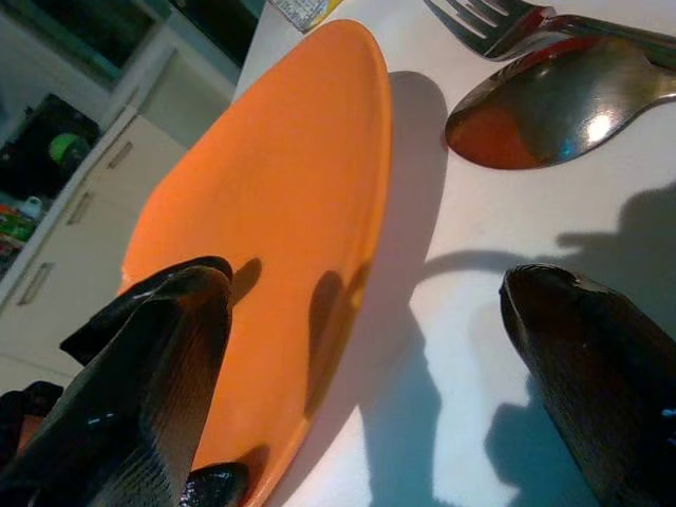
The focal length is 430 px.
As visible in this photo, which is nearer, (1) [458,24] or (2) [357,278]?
(2) [357,278]

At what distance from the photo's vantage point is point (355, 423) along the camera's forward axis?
4.84 inches

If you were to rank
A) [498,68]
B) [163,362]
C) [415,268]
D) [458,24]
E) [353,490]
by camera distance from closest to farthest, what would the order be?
1. [163,362]
2. [353,490]
3. [415,268]
4. [498,68]
5. [458,24]

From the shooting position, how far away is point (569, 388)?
75mm

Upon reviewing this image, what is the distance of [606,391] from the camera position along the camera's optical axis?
0.213 feet

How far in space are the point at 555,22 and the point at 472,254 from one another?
88 millimetres

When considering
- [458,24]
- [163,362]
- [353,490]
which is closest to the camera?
[163,362]

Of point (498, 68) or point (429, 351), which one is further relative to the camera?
point (498, 68)

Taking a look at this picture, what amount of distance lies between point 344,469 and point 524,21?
169 millimetres

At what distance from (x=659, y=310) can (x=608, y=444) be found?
0.120 feet

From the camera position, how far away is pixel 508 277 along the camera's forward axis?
0.097 metres

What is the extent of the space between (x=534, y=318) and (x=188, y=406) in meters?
0.067

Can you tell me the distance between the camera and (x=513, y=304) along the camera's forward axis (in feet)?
0.303

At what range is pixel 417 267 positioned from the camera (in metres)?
0.138

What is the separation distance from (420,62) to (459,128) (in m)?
0.070

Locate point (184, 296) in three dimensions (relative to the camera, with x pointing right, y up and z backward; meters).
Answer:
(-0.028, -0.009, -0.078)

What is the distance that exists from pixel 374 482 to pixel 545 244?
0.250 ft

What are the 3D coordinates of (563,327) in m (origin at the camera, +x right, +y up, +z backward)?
(0.040, -0.014, -0.076)

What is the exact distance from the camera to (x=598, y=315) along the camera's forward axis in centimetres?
6.9

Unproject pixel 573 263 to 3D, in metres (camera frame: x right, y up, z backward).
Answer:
(0.058, -0.003, -0.104)

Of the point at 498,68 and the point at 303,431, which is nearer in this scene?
the point at 303,431

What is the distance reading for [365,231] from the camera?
0.123 m

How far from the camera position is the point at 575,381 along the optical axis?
0.073 meters
